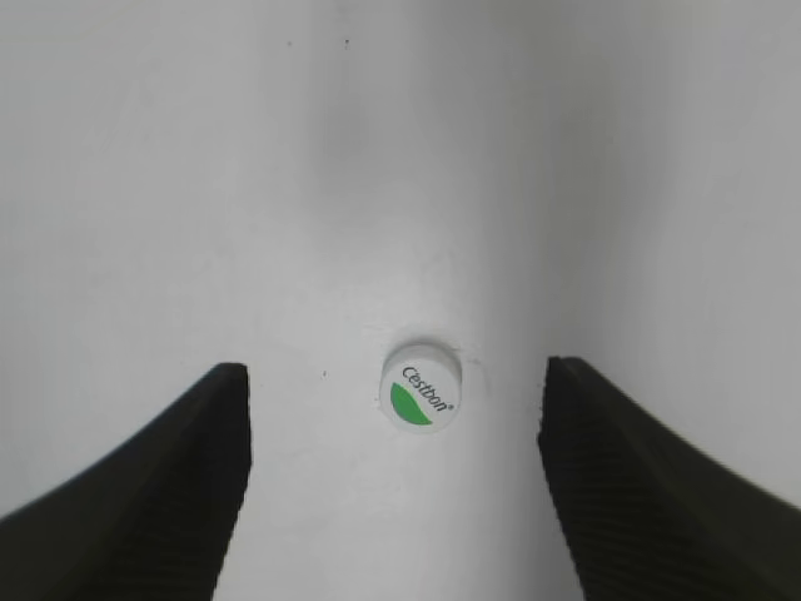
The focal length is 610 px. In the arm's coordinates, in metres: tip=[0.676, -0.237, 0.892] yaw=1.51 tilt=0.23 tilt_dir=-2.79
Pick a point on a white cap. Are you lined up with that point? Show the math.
White cap: at (421, 382)
Where the gripper would land: (418, 285)
Error right in the picture ≈ 0.001 m
Error up in the picture ≈ -0.033 m
Picture right, in the arm's axes = (cos(yaw), sin(yaw)) = (cos(1.51), sin(1.51)) = (0.061, 0.998)
Picture up, in the arm's axes = (-sin(yaw), cos(yaw)) = (-0.998, 0.061)
Move = error right × picture right + error up × picture up = 0.001 × (0.061, 0.998) + (-0.033) × (-0.998, 0.061) = (0.033, -0.001) m
Goal = tip + move = (0.676, -0.237) + (0.033, -0.001) = (0.709, -0.238) m
Distance to move = √(0.033² + (-0.001)²) = 0.033 m
Lined up (within 0.02 m)? 0.033 ≥ 0.02, so no
